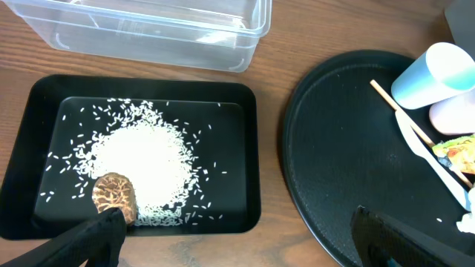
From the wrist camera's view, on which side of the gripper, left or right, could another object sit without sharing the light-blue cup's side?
Left
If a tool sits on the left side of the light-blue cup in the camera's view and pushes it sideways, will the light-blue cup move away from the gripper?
Yes
